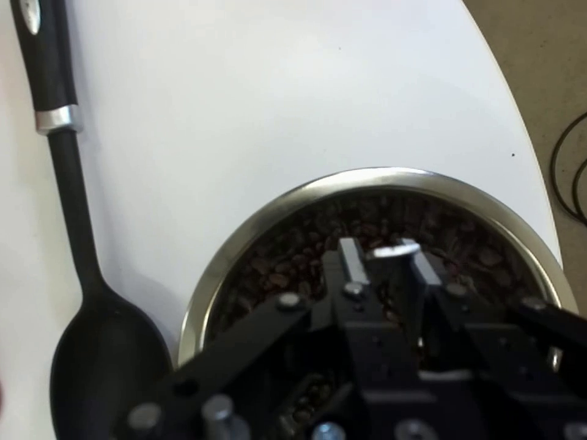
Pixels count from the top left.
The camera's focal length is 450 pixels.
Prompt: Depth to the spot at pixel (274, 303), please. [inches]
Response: approximately 4.7 inches

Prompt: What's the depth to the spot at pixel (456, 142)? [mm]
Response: approximately 285 millimetres

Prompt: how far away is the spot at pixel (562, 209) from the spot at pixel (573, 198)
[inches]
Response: approximately 1.4 inches

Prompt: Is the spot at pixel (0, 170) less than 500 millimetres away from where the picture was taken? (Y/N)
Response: Y

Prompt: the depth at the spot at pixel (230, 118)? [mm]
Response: approximately 279 millimetres

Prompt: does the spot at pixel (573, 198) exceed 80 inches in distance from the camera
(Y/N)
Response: N

